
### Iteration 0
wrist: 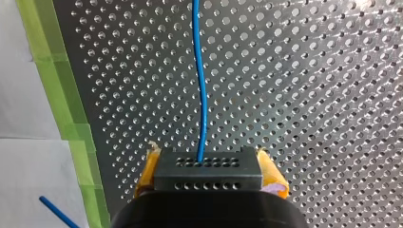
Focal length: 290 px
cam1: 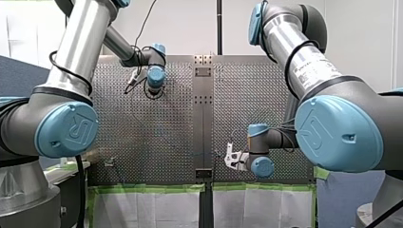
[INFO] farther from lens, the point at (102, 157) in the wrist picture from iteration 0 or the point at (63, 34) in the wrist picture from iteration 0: point at (102, 157) in the wrist picture from iteration 0
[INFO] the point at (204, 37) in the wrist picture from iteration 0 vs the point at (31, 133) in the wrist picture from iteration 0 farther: point at (31, 133) in the wrist picture from iteration 0

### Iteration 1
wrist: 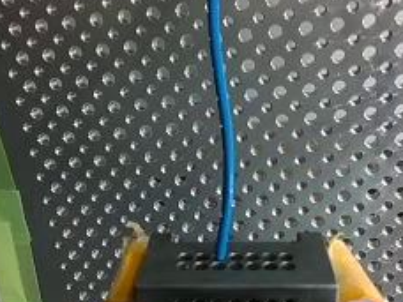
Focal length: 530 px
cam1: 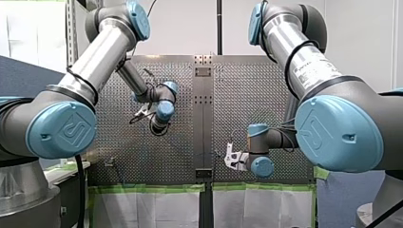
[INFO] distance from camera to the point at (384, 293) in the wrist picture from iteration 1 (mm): 403
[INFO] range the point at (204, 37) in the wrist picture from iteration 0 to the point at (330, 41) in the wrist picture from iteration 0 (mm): 148
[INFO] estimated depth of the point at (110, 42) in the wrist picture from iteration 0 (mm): 369
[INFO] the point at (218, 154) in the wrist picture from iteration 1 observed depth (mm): 389
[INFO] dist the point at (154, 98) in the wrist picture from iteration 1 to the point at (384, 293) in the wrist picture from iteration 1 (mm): 231
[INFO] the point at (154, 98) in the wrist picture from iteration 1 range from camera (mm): 383
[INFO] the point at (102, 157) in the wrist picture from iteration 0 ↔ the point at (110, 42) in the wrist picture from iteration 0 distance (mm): 176
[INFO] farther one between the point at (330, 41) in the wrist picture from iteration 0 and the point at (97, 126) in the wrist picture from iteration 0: point at (97, 126) in the wrist picture from iteration 0
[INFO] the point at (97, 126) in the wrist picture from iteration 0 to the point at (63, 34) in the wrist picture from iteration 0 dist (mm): 132
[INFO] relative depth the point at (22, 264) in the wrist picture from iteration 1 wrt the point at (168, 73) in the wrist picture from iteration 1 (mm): 72
